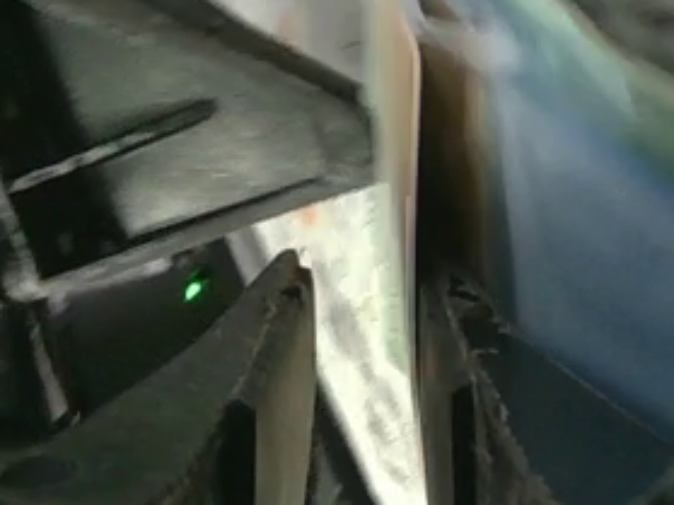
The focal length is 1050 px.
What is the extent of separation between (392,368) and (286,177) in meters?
0.07

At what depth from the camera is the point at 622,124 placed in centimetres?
11.9

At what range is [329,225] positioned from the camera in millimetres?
276

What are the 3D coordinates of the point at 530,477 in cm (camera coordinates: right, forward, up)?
(1.3, 7.0, -1.5)

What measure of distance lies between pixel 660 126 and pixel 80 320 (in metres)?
0.33

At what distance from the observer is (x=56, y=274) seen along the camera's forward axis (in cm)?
21.4

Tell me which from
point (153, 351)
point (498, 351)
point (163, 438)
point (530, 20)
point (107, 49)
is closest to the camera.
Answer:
point (163, 438)

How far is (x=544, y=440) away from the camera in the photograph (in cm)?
8.1

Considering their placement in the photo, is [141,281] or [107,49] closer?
[107,49]

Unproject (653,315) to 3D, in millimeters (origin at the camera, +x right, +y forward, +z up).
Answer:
(36, 120, -7)

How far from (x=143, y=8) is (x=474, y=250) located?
0.305ft

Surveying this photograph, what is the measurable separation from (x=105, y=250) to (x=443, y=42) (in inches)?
3.79

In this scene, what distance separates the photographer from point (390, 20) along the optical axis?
0.17 metres

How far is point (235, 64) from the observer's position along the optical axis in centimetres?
19.6

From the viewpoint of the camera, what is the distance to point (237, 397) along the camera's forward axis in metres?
0.09

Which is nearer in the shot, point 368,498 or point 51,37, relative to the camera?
point 51,37

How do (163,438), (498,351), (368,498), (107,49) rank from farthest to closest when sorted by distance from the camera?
(368,498), (107,49), (498,351), (163,438)

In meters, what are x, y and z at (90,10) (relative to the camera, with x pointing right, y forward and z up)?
(-0.048, 0.199, 0.047)

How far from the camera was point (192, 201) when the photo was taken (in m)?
0.21

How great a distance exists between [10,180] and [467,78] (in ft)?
0.35

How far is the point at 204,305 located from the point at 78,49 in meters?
0.22

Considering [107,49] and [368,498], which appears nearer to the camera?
[107,49]

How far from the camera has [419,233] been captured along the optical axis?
6.55 inches
